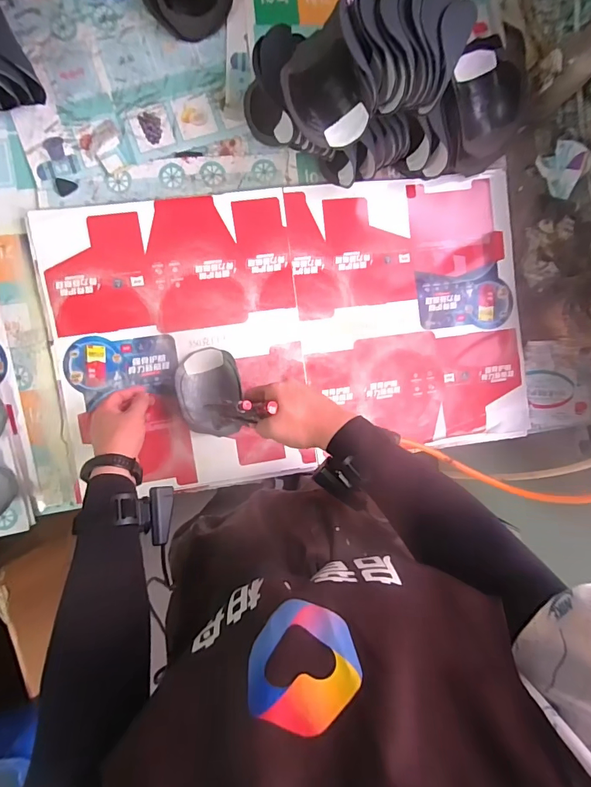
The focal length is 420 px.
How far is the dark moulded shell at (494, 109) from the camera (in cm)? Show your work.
Edges: (480, 38), (483, 171)
Real span ≈ 21.3 cm
Apparent span = sqrt((483 - 480)^2 + (171 - 38)^2) = 133 px
Depth = focal length * real span / apparent span = 420 * 21.3 / 133 = 67.3 cm
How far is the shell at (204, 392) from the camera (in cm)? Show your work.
Edges: (208, 347), (208, 435)
Real span ≈ 14.0 cm
Apparent span = 435 - 347 = 88 px
Depth = focal length * real span / apparent span = 420 * 14.0 / 88 = 66.8 cm
